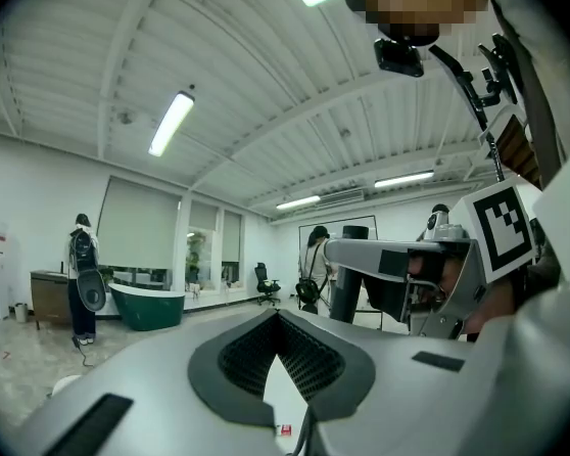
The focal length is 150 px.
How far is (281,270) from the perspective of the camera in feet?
16.296

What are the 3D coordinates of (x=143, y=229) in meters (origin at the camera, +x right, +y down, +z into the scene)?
(-2.681, 0.004, 2.278)

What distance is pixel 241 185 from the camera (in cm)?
349.8

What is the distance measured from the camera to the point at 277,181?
3432 mm

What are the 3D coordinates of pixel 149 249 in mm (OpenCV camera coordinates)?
(-2594, 404, 2337)

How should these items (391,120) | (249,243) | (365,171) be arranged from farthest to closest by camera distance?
1. (249,243)
2. (365,171)
3. (391,120)

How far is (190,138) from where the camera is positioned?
1685 mm

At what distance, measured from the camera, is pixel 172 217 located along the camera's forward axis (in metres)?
2.811

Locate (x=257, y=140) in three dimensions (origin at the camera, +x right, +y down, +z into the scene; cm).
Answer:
(-35.7, -119.8, 193.6)

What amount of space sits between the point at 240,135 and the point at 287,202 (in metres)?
2.081

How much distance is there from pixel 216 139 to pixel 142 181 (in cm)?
177.9

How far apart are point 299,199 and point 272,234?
209.8cm

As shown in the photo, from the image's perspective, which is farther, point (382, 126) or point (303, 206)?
point (303, 206)

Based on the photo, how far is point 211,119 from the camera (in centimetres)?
166.5

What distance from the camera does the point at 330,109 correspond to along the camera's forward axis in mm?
1659

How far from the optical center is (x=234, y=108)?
157.7 cm

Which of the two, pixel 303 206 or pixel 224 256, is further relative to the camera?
pixel 303 206

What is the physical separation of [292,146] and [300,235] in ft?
4.814

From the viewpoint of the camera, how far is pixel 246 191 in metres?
3.813

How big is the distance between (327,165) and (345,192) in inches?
42.94

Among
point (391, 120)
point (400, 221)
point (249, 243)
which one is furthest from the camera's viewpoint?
point (249, 243)

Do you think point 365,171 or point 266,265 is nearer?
point 365,171

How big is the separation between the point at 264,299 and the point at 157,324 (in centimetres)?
285.7
